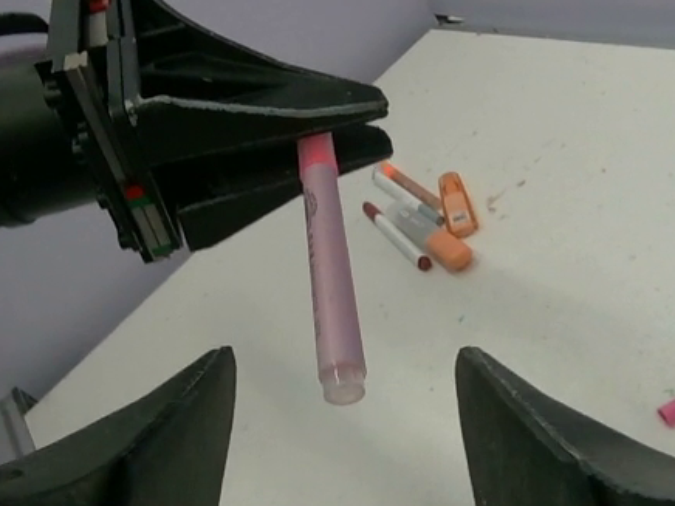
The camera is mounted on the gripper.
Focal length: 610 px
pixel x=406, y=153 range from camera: 66 centimetres
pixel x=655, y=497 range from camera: 6 centimetres
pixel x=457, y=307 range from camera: 49 centimetres
